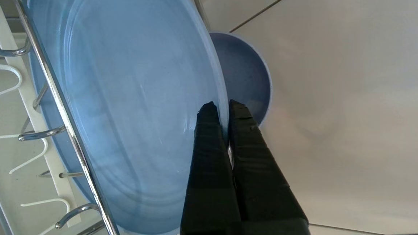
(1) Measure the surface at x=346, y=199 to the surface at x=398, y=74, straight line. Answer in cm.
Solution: About 16.6 cm, straight-line.
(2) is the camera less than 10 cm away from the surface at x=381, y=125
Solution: no
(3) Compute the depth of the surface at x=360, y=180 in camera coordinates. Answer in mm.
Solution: Roughly 288 mm.
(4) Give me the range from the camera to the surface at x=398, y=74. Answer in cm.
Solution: Approximately 23.5 cm.
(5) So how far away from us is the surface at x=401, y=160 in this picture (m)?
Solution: Its depth is about 0.252 m.
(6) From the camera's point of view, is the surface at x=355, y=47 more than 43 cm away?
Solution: no
